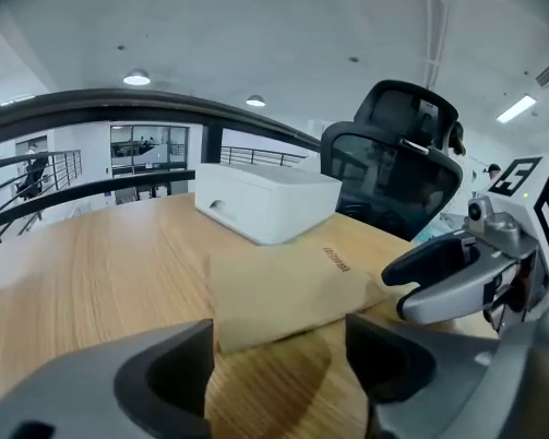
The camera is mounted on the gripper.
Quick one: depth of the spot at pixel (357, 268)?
Its depth is about 20 cm.
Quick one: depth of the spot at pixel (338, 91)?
Its depth is about 359 cm.
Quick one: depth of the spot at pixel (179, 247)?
Its depth is about 18 cm.
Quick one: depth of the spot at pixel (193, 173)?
Its depth is about 52 cm.
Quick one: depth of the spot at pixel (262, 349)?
Its depth is about 9 cm.
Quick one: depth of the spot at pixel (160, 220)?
Its depth is about 24 cm.
